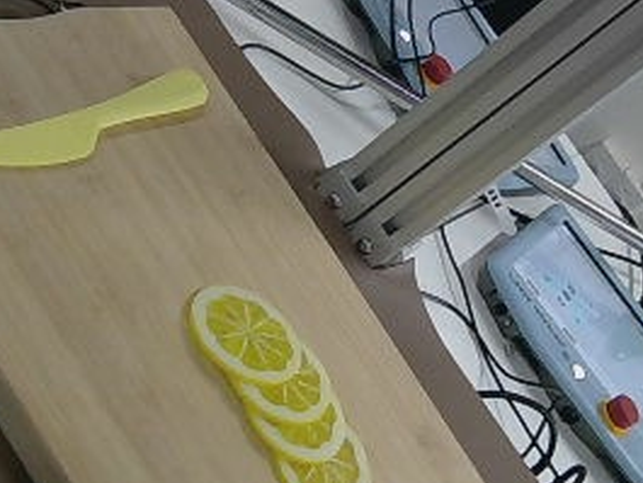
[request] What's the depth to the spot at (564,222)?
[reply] Roughly 1.113 meters.
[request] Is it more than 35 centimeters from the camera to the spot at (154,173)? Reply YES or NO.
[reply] YES
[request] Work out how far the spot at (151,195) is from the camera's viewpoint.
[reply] Looks like 0.554 meters.
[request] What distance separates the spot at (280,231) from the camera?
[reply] The camera is 0.609 meters from the spot at (280,231).
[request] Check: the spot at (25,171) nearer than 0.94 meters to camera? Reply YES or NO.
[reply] YES
